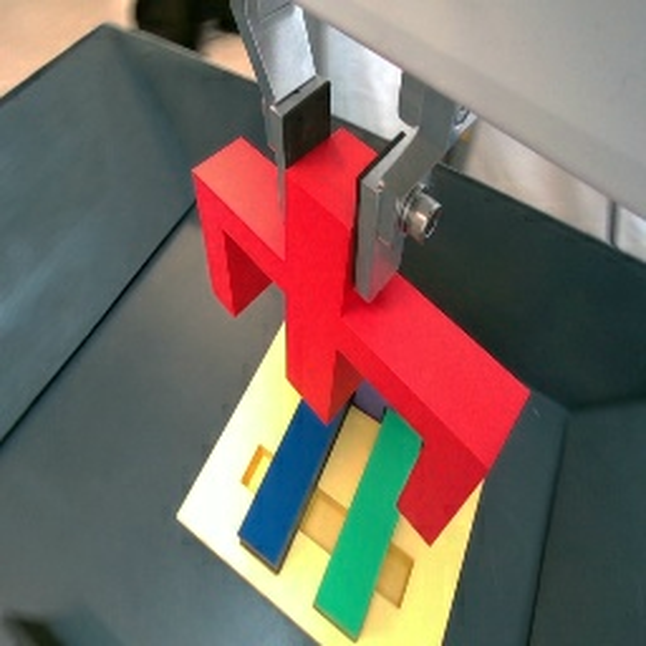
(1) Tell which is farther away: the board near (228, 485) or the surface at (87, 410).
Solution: surface at (87, 410)
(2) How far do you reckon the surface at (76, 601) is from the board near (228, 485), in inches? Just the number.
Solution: 6.6
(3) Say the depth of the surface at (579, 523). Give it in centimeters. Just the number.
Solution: 36.6
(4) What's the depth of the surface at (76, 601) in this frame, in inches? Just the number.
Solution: 14.4
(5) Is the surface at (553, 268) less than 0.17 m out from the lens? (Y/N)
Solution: N.
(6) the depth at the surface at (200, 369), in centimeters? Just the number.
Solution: 46.8
